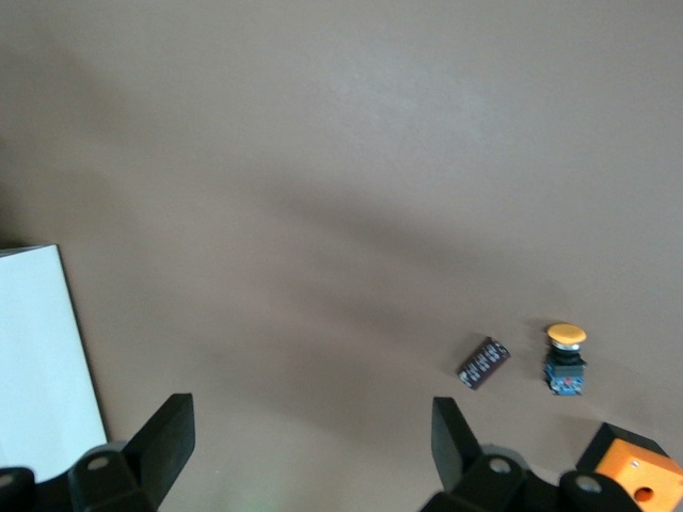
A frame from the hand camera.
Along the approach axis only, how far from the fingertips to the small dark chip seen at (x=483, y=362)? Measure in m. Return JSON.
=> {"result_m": 0.313}
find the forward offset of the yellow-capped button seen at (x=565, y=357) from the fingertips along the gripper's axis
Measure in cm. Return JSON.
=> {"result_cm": 29.9}
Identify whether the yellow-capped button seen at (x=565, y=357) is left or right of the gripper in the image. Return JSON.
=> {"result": "right"}
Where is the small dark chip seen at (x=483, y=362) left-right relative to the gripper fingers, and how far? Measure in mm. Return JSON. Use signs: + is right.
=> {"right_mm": 179}
